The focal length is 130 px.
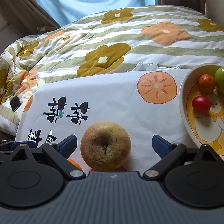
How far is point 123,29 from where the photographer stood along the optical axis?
69.7 centimetres

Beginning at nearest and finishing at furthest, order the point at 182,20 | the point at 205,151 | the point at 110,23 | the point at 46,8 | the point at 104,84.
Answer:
the point at 205,151
the point at 104,84
the point at 182,20
the point at 110,23
the point at 46,8

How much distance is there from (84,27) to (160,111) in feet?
3.223

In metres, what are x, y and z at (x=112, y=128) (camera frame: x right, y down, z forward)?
(0.000, 0.021, 0.169)

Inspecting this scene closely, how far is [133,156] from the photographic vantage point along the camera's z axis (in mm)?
199

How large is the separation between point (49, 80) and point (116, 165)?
67.7 cm

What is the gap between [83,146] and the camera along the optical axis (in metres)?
0.165

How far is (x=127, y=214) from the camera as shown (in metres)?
0.035

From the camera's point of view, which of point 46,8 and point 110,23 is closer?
point 110,23

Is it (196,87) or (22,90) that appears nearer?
(196,87)

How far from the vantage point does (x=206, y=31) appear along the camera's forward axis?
1.701ft

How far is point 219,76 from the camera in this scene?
16.8 cm

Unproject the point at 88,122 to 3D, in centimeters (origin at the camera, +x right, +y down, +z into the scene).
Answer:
(-4.6, 2.1, 24.9)

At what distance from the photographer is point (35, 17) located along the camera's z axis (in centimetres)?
102.0

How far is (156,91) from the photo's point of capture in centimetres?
24.0

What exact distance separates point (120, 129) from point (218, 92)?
215mm

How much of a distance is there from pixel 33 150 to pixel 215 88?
305mm

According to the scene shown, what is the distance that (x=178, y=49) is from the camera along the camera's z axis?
0.516m

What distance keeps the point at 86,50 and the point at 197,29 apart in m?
0.731

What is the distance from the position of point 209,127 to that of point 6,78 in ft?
3.715

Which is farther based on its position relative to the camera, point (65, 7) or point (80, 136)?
point (65, 7)

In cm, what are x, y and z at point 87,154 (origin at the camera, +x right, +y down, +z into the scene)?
(-3.2, 5.6, 15.9)

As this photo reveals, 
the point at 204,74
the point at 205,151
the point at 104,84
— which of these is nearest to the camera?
the point at 205,151
